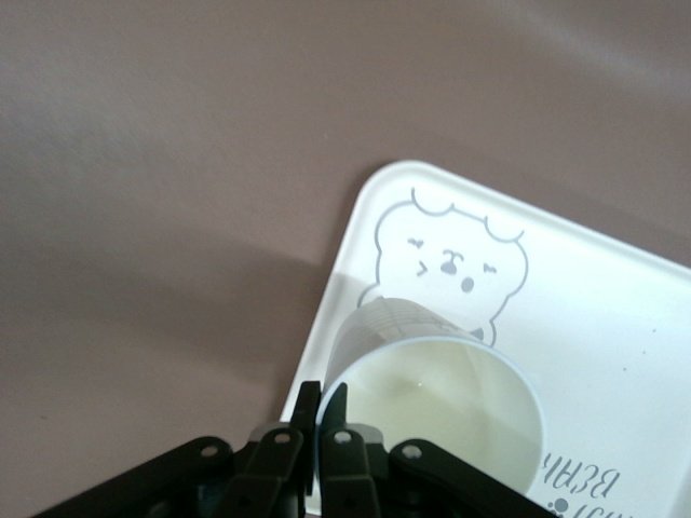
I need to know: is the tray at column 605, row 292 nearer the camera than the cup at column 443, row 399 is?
Nope.
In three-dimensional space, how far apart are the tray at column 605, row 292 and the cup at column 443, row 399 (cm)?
15.2cm.
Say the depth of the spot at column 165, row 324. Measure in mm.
242mm.
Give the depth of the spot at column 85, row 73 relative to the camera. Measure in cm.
22.2cm.
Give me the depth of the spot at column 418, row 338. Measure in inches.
5.0in.
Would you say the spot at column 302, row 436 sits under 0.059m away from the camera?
Nope.
